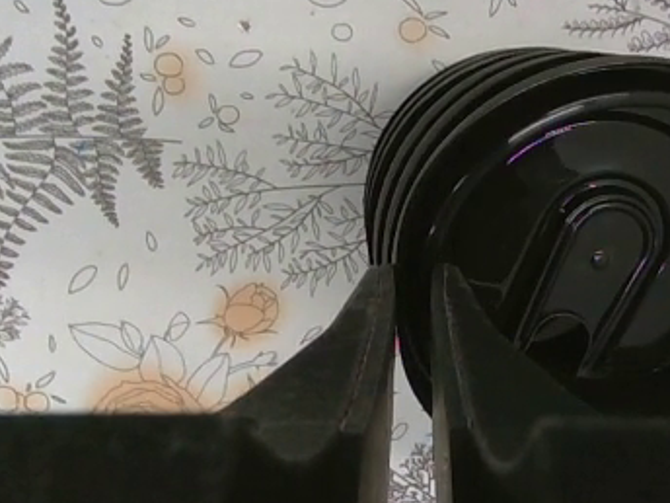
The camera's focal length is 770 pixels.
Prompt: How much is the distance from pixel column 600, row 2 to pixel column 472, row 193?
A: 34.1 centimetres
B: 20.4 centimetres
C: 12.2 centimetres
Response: C

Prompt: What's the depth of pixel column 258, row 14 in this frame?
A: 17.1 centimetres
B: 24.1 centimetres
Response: B

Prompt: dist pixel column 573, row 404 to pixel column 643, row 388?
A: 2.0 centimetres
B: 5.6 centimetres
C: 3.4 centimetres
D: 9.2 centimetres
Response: D

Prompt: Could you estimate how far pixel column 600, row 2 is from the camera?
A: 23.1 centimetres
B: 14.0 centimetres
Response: A

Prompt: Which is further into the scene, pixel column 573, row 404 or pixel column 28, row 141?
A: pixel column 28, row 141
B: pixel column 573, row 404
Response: A

